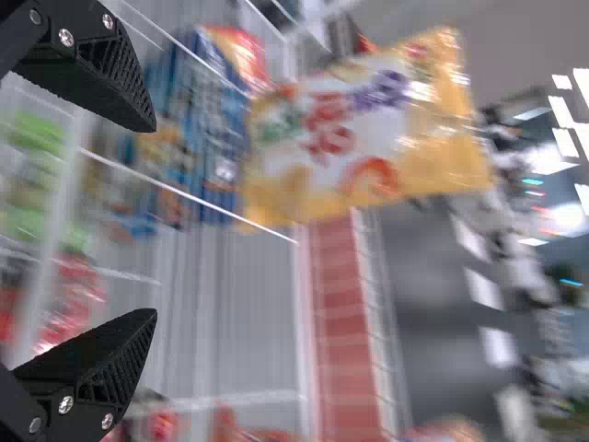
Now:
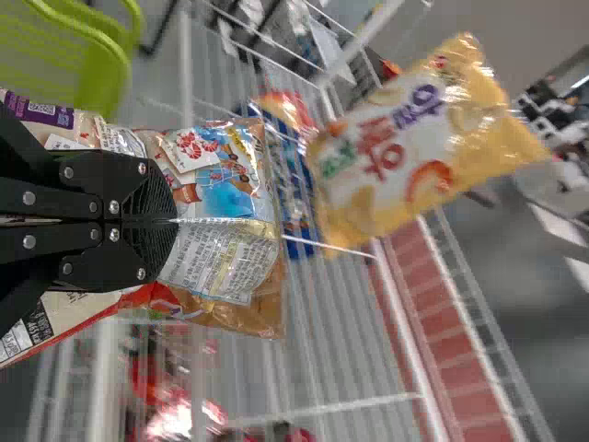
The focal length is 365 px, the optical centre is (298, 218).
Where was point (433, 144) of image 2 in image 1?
[385, 140]
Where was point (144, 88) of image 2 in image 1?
out of view
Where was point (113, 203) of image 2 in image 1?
moved
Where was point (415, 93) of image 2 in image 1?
[380, 78]
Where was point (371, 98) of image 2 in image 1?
[332, 69]
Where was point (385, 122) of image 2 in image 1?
[340, 99]
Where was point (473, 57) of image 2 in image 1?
[450, 58]
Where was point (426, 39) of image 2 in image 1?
[408, 29]
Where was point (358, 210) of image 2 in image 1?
[287, 189]
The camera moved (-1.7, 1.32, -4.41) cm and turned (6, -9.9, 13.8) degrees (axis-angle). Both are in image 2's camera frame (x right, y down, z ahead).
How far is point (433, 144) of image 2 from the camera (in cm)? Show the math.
Same point in image 1: (385, 140)
Lens distortion: small
Without the rotation = (385, 140) rotated by (-6, 9.9, -13.8) degrees = (434, 149)
Shift in y = 149 − 144 = 5 px, too small to triangulate
Depth ≈ 35.8 cm
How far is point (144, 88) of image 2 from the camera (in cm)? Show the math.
Same point in image 1: out of view, so can't triangulate
Depth ≈ 174.6 cm
